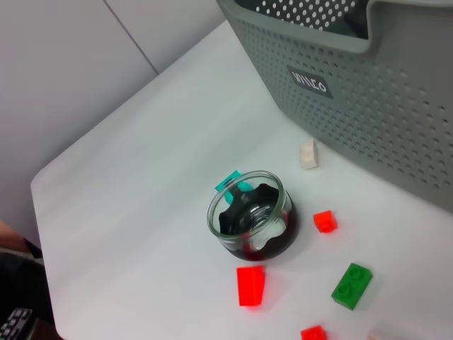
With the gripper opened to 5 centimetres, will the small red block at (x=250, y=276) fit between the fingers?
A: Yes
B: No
A
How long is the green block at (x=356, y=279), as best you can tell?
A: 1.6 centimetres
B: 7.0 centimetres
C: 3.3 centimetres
C
